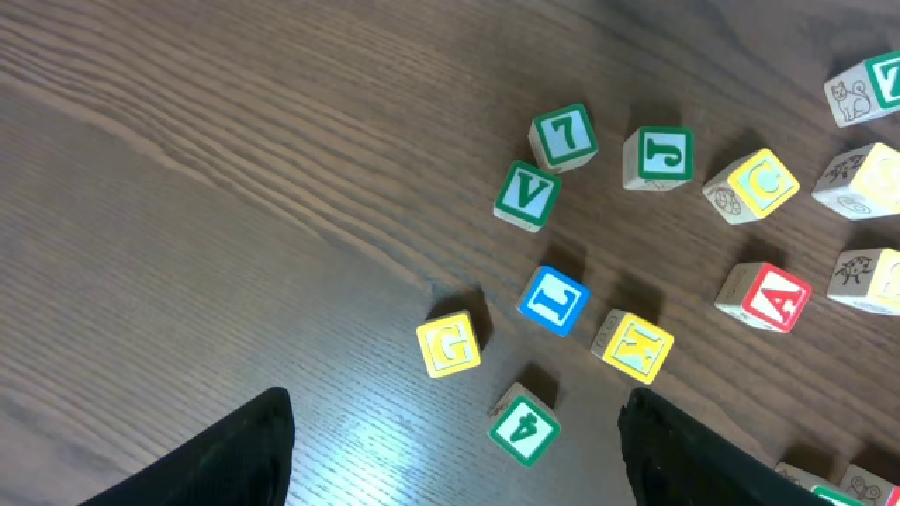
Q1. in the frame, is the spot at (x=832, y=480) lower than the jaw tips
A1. Yes.

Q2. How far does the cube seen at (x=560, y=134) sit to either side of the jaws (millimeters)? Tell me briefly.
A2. That's 61 millimeters to the right.

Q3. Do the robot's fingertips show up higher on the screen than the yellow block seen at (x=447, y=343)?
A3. No.

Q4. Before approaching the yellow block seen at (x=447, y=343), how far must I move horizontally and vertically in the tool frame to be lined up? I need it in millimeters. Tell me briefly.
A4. You'd move 2 millimeters to the left and 85 millimeters down.

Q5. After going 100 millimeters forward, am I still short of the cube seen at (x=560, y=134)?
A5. yes

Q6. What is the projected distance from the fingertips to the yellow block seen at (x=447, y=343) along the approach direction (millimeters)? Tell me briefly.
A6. Around 136 millimeters forward.

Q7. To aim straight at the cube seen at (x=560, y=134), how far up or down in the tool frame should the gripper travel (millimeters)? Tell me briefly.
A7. Nudge it 19 millimeters up.

